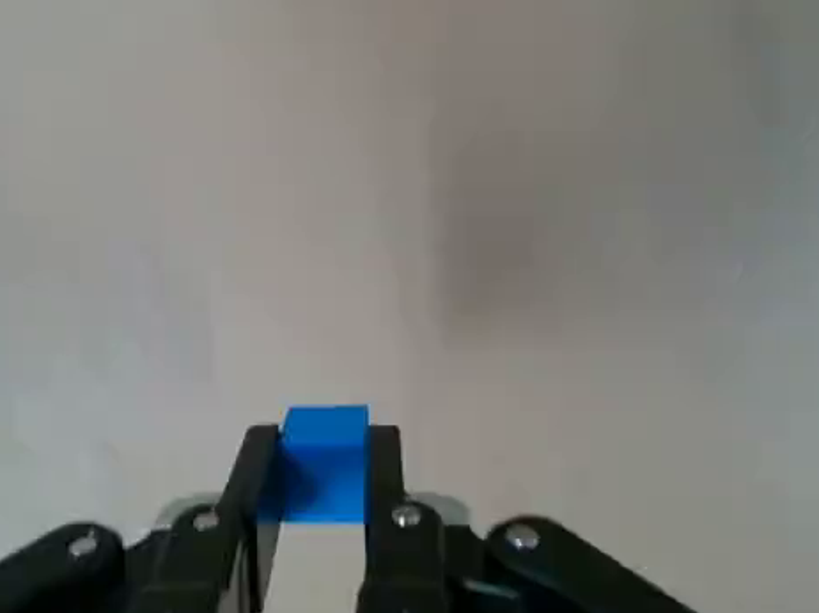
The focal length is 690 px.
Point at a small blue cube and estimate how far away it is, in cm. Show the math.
Pixel: (323, 436)
Endpoints: (324, 406), (324, 523)
Size in pixels = 523 − 406 = 117 px
Actual size ≈ 2.4 cm
Depth = focal length × actual size / size in pixels = 690 × 2.4 / 117 = 14.2 cm
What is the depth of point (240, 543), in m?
0.109
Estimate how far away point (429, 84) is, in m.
0.247
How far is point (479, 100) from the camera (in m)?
0.246
